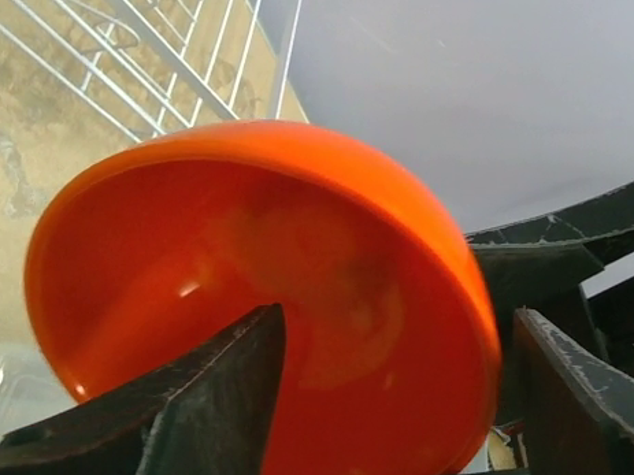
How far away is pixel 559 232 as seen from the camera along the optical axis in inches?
7.37

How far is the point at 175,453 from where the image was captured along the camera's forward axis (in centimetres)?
8.9

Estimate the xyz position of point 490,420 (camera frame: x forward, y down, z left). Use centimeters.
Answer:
(13.2, 4.2, -4.0)

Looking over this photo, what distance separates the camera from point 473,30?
0.639 meters

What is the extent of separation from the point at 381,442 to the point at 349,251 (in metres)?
0.055

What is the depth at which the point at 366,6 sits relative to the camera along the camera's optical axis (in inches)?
26.07

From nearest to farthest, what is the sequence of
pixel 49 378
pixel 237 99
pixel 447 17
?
pixel 49 378
pixel 237 99
pixel 447 17

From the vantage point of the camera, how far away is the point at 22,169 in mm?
389

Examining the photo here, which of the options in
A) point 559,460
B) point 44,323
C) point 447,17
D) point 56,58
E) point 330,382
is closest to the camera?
point 559,460

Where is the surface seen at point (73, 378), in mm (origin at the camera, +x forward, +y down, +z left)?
(155, 34, 57)

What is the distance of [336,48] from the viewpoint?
70.5 centimetres

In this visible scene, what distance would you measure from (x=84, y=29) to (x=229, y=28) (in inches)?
7.66

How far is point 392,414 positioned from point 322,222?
0.190ft

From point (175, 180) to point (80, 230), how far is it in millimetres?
25

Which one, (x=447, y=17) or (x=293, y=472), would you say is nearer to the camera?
(x=293, y=472)

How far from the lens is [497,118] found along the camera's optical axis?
0.693 meters

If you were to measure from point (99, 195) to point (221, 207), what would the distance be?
1.60 inches

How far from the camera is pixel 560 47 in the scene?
0.616 meters

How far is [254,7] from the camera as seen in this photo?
2.295 ft

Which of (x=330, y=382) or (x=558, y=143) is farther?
(x=558, y=143)

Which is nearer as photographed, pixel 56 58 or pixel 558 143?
pixel 56 58

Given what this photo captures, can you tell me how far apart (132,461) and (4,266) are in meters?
0.329

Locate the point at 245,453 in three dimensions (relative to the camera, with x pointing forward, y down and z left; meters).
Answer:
(0.122, 0.042, 0.013)
